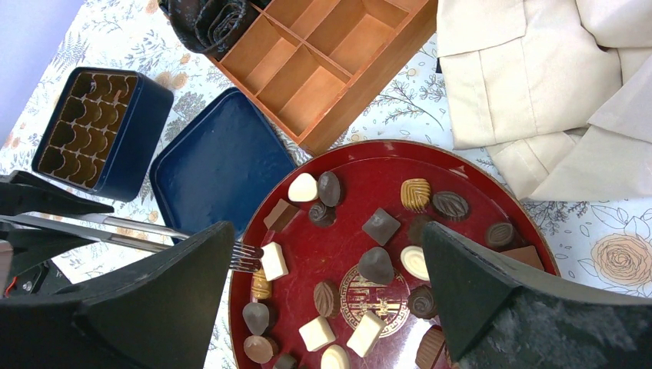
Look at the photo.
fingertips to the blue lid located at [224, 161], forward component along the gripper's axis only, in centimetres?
Approximately 22.2 centimetres.
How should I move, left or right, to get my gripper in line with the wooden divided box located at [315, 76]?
Left, as far as I can tell.
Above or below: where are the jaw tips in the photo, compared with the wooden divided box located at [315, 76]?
In the photo, the jaw tips are below the wooden divided box located at [315, 76].
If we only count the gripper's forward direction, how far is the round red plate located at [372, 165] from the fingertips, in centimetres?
The round red plate located at [372, 165]: 15.8 centimetres.
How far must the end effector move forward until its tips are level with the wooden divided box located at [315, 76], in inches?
11.1 inches more.
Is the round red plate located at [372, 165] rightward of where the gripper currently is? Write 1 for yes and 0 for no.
1
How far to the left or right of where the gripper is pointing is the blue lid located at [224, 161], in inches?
My estimate is 5.3 inches to the left.
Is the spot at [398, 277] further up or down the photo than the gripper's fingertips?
The spot at [398, 277] is further down in the photo.
